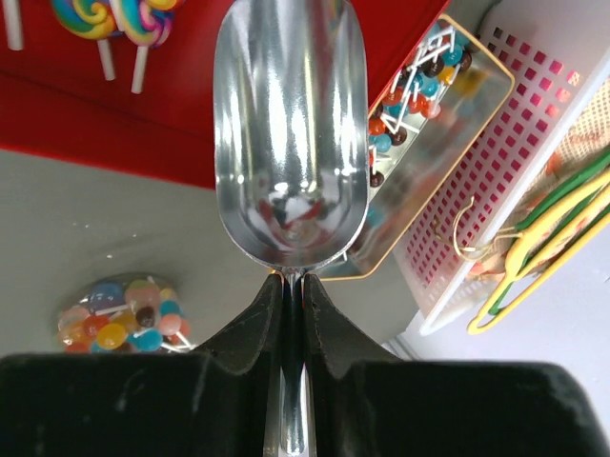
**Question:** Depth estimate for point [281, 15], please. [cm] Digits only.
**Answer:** 12

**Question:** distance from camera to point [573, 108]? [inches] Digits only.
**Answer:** 8

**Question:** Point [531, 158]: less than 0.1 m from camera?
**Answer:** no

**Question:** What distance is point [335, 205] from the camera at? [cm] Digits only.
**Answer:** 13

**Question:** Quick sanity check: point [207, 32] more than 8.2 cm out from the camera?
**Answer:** yes

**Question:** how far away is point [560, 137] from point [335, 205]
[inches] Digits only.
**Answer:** 7

